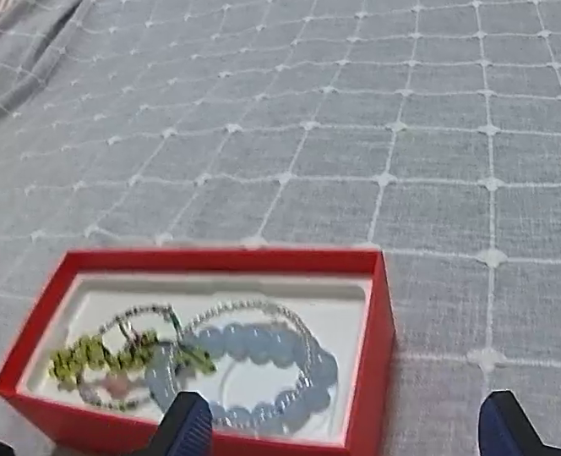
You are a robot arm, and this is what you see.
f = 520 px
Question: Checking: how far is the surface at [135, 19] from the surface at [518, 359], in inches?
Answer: It's about 31.5 in.

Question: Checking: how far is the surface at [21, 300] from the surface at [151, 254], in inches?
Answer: It's about 6.4 in.

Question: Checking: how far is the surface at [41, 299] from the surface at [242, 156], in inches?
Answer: It's about 8.2 in.

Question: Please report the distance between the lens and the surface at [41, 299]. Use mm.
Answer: The depth is 256 mm.

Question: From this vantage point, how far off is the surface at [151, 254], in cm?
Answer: It's 26.0 cm away.

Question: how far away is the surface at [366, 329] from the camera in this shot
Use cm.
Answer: The surface at [366, 329] sits about 19.0 cm away.

